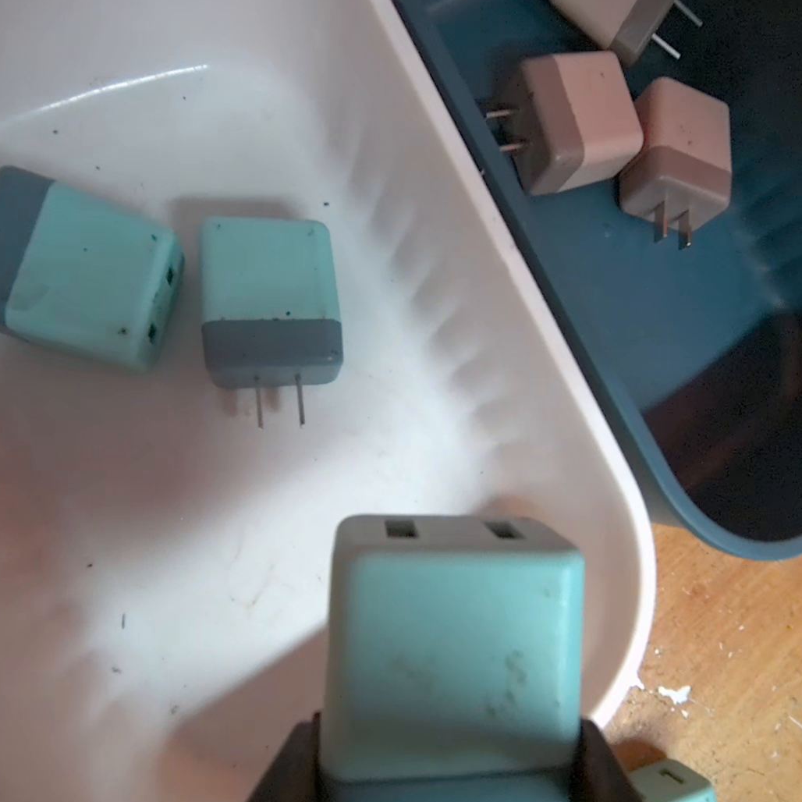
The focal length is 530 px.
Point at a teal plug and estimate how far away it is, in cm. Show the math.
Pixel: (68, 271)
Endpoints: (22, 338), (76, 190)
Size in the image = √((76 - 22)² + (338 - 190)²) = 158 px
Real size ≈ 4.2 cm
Distance = focal length × real size / size in the image = 530 × 4.2 / 158 = 14.1 cm
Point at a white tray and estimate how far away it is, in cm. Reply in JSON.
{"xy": [52, 520], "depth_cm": 16.1}
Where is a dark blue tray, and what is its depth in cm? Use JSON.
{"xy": [770, 352], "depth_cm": 25.4}
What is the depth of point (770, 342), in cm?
25.4
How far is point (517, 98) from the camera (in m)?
0.205
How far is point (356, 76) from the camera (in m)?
0.161
